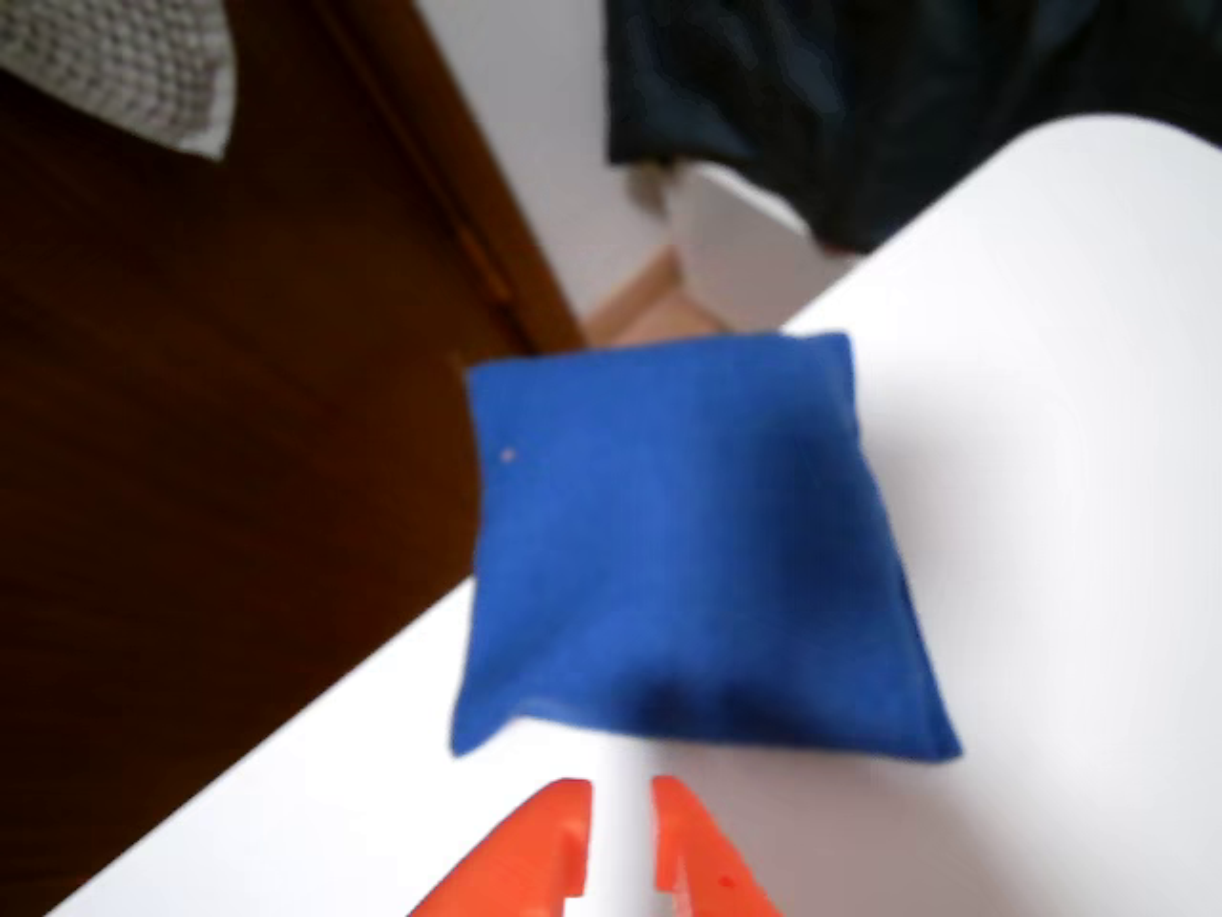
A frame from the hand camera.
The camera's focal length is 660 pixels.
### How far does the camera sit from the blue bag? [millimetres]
144 mm

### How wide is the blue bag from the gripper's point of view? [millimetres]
92 mm

